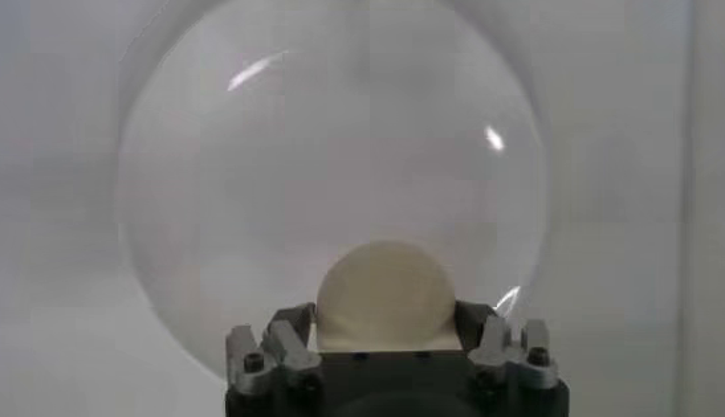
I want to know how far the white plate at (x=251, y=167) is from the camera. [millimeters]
328 millimetres
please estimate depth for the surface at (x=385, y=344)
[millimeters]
222 millimetres
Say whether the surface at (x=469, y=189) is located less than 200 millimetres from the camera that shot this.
No
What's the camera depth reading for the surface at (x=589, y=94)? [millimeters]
372 millimetres
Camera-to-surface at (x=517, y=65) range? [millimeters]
359 millimetres
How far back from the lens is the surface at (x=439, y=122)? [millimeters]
347 millimetres
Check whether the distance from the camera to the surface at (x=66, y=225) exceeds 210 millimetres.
Yes
